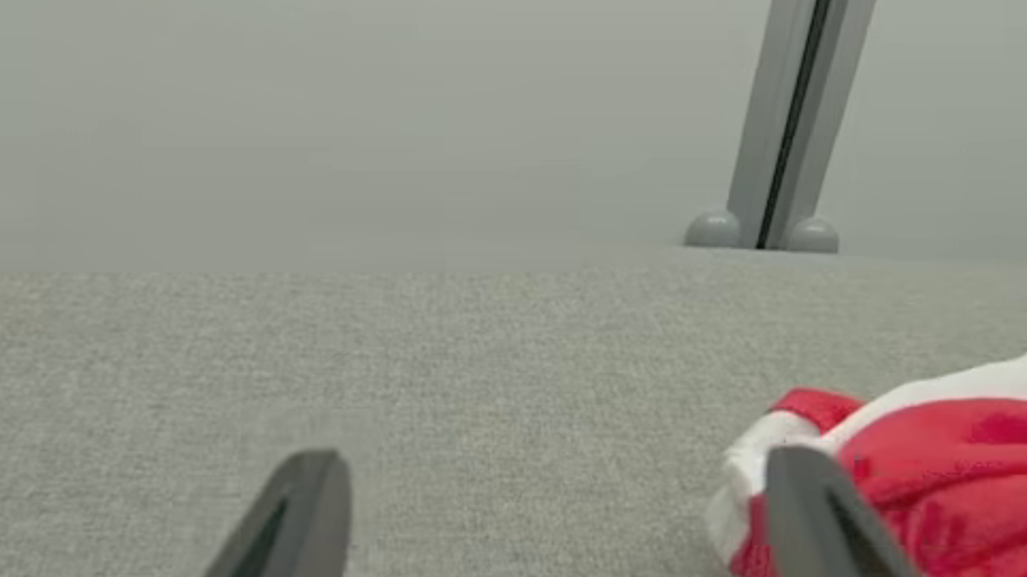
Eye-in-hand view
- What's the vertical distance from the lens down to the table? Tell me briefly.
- The camera is at 16.5 centimeters.
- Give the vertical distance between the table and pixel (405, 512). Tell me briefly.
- It's 0.0 centimeters up.
